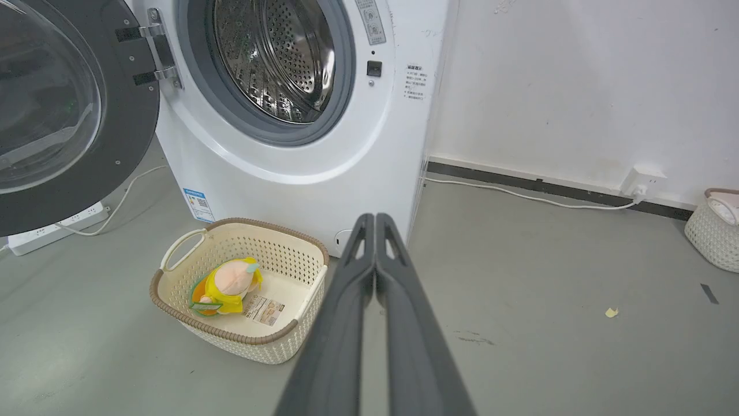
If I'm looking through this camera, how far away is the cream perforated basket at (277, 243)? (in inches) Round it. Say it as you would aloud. twenty-five inches
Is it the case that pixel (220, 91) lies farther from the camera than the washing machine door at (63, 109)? yes
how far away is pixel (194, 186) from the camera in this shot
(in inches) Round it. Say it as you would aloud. twenty-eight inches
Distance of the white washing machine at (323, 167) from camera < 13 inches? no
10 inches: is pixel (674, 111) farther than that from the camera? yes
